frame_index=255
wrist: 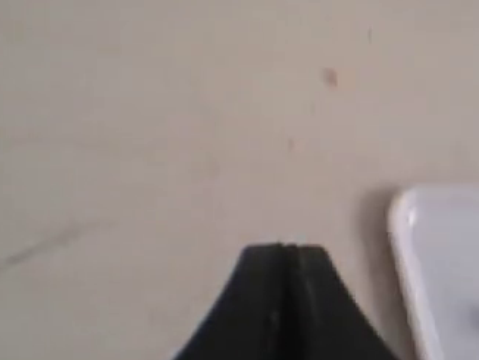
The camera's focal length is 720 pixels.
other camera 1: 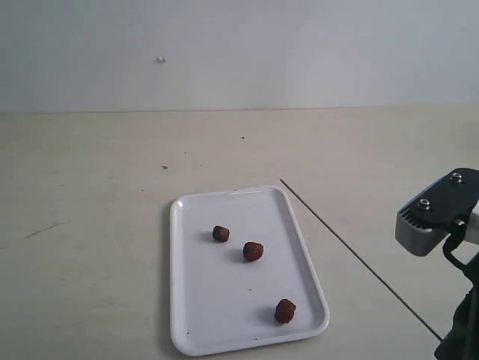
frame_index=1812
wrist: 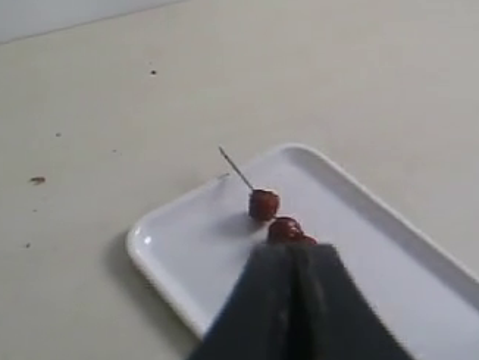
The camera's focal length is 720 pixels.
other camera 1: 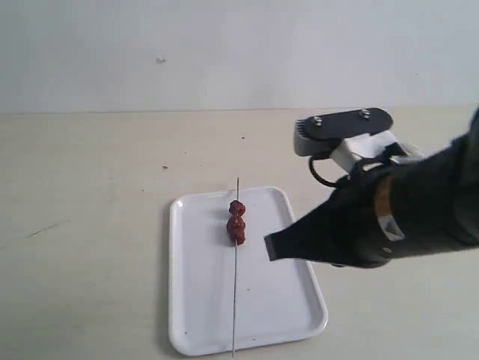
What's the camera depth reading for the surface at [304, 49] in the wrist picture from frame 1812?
~75.8cm

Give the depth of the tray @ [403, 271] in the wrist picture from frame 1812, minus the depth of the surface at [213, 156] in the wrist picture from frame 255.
10.4cm

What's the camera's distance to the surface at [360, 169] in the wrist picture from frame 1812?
~62.9cm

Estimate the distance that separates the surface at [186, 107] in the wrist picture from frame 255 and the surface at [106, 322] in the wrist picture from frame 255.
~14.4cm

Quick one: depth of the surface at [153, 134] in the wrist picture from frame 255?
~44.5cm

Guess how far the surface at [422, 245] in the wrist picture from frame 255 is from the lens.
~43.2cm

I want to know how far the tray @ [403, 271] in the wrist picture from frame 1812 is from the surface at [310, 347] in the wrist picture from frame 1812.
~47.7cm

